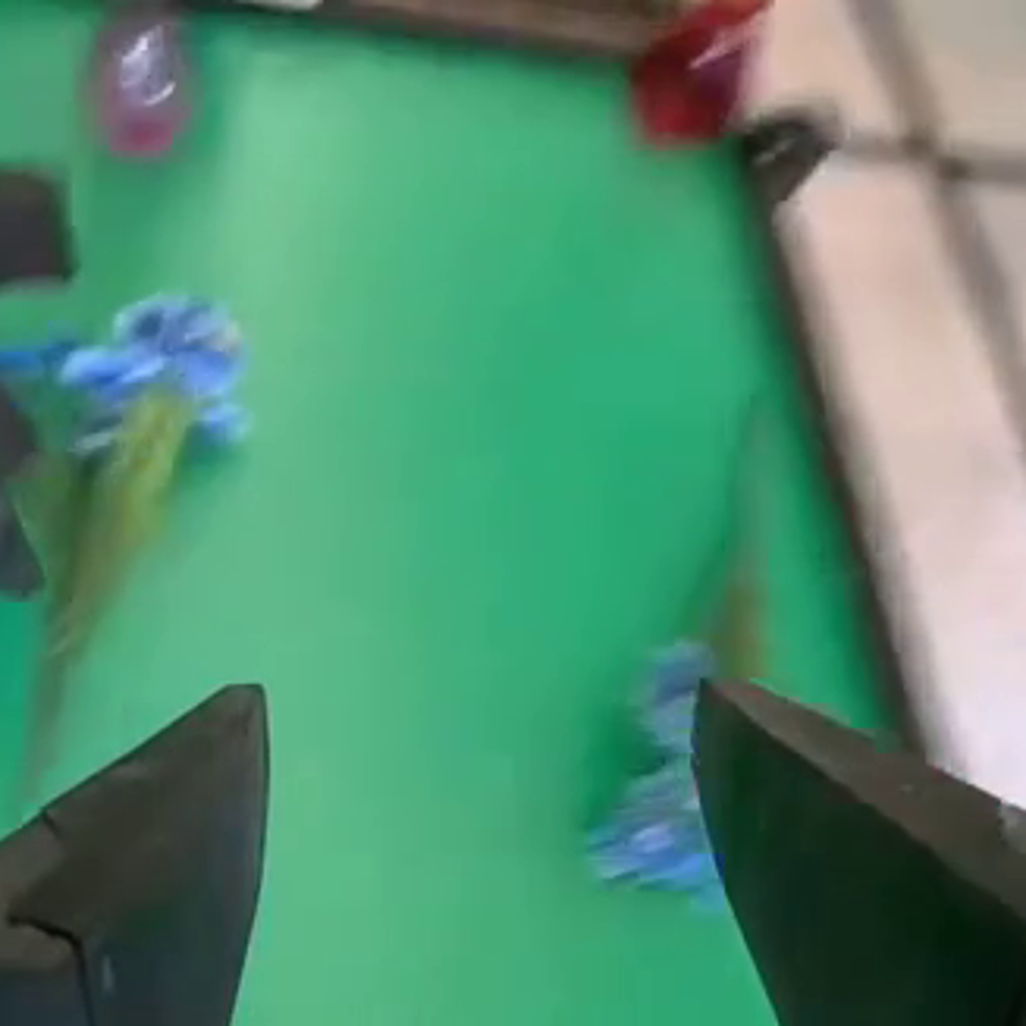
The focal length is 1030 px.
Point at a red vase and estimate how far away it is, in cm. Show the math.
Pixel: (691, 64)
Endpoints: (645, 53), (742, 81)
Size in pixels = √((742 - 645)² + (81 - 53)²) = 101 px
Actual size ≈ 6.4 cm
Distance = focal length · actual size / size in pixels = 1030 · 6.4 / 101 = 65.3 cm
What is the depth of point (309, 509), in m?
0.503
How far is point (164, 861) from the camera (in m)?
0.072
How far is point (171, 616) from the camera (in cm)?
46.4
